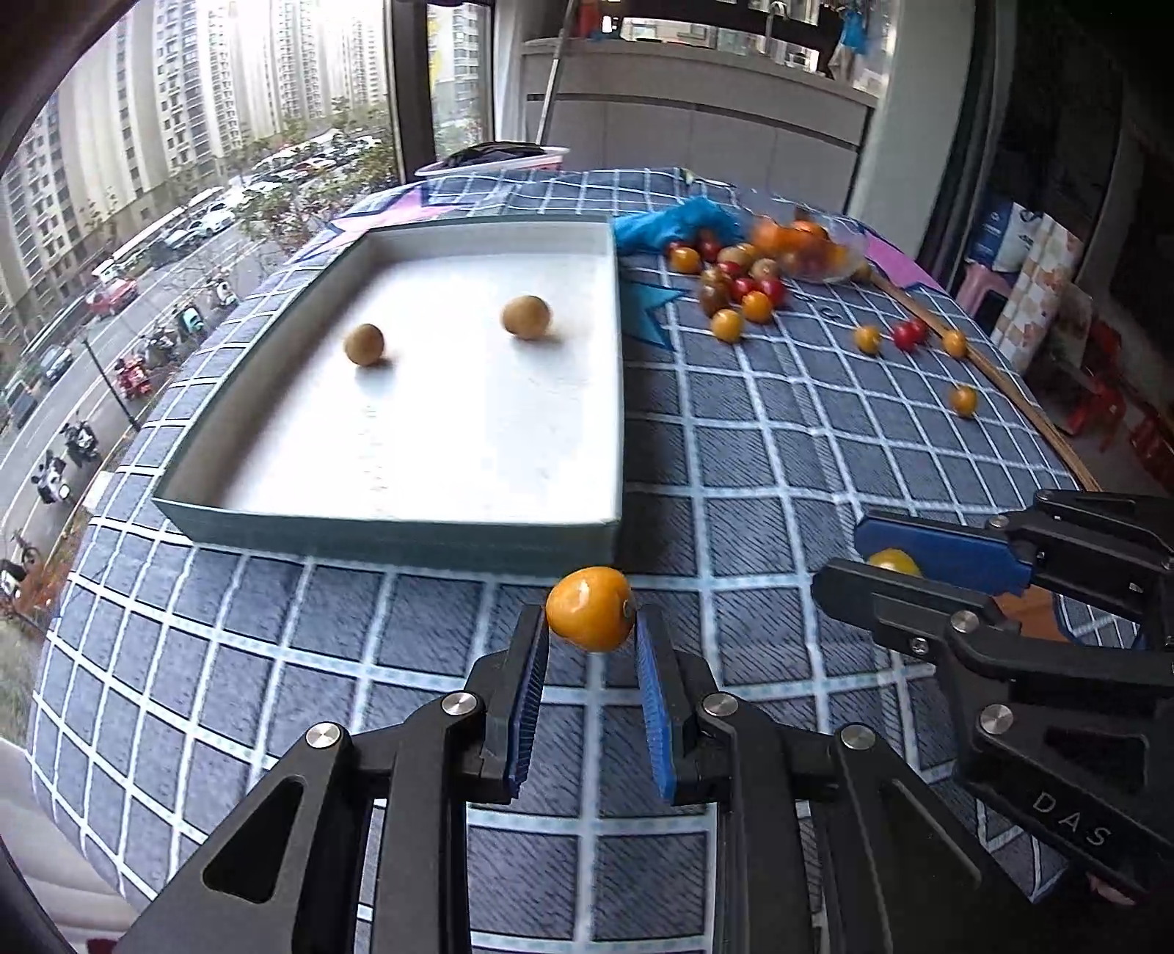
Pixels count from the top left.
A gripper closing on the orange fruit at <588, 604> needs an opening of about 0.9 inches.
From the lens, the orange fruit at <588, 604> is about 4.3 inches away.
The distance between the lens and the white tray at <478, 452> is 7.4 inches.
